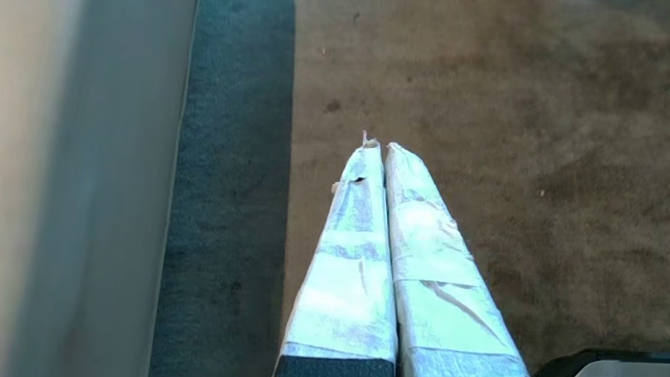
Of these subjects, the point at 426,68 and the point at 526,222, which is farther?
the point at 426,68

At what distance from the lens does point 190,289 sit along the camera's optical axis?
709 millimetres

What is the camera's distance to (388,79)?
0.811 m

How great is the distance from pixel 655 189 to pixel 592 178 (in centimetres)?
10.0

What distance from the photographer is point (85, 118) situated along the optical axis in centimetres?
36.0

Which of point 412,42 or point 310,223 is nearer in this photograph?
point 310,223

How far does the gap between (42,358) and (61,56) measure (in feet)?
0.693

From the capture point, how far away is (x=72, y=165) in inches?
13.52

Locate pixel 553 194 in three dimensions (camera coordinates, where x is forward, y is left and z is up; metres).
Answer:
(0.742, -0.349, -0.010)

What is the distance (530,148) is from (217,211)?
0.519 metres

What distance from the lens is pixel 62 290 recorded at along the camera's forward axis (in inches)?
13.00

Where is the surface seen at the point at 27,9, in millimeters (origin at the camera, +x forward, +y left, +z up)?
(338, 224, 130)

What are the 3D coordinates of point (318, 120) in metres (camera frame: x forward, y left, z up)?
(0.790, 0.027, 0.113)

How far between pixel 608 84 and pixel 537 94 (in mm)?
128

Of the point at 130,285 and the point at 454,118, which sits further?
the point at 454,118

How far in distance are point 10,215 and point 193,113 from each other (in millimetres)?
517

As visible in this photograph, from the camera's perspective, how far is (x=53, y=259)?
1.058 feet

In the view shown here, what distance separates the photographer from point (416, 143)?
2.520ft

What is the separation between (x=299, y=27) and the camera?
33.43 inches

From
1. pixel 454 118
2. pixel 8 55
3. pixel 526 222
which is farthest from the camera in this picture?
pixel 454 118

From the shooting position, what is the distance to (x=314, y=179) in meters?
0.759

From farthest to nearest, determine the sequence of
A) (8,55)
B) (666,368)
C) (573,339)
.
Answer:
(573,339) → (666,368) → (8,55)

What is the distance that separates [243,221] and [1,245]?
44.9 cm
